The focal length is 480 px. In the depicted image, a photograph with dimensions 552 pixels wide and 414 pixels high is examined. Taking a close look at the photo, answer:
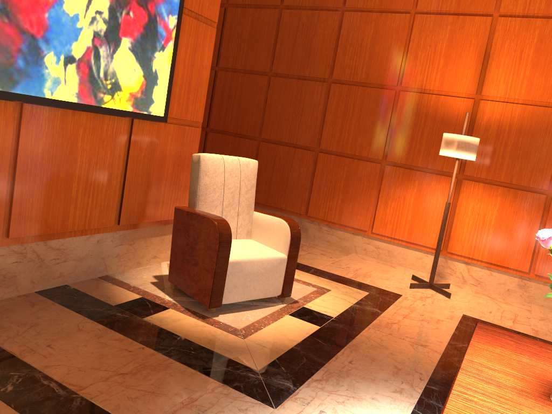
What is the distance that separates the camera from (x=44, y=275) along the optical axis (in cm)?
294

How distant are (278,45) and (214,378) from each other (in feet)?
14.4

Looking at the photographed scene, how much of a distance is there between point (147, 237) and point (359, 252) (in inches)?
103

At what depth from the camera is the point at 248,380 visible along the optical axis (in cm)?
231

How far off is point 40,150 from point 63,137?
0.52 feet

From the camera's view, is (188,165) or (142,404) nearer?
(142,404)

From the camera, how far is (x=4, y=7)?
2.31m

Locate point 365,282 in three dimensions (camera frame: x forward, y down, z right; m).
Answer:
(4.31, 0.86, 0.81)

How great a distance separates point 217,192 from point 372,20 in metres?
2.98

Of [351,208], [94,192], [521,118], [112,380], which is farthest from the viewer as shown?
[351,208]

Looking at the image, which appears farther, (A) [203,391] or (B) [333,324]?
(B) [333,324]

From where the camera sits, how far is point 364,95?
527cm

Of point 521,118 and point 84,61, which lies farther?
point 521,118

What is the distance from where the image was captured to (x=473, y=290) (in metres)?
4.70

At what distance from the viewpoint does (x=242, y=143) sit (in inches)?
238

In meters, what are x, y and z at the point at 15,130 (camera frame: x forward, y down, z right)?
(2.57, -0.31, -1.40)

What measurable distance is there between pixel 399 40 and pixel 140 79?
9.98 ft

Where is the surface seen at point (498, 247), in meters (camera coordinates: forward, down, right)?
(4.66, 0.58, 2.17)

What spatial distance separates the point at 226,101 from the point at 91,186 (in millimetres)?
3308

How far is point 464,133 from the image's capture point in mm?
4297

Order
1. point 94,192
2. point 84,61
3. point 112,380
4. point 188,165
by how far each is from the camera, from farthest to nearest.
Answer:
point 188,165 → point 94,192 → point 84,61 → point 112,380

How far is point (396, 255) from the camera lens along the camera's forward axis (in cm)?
519

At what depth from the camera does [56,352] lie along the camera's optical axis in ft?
7.44
